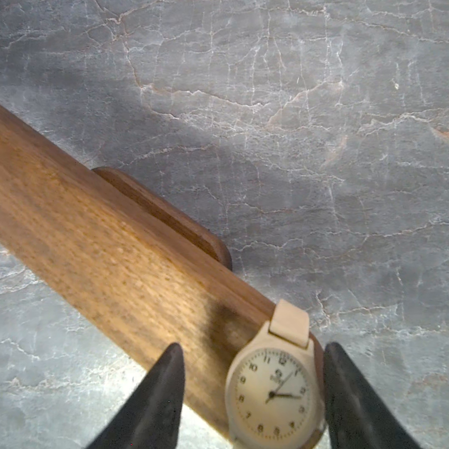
Prompt: Gripper-to-wooden stand @ (56, 218) alignment offset, please. Answer in millimetres. Reply in plain English.
Response: The end effector points straight at the wooden stand @ (56, 218) after shifting 85 millimetres to the left and 28 millimetres up.

Prompt: how far forward along the approach axis is the wooden stand @ (56, 218) relative to the finger tips
Answer in millimetres. Reply in plain English.
Response: Only counting the approach direction, the wooden stand @ (56, 218) is forward of the fingertip plane by 42 millimetres.

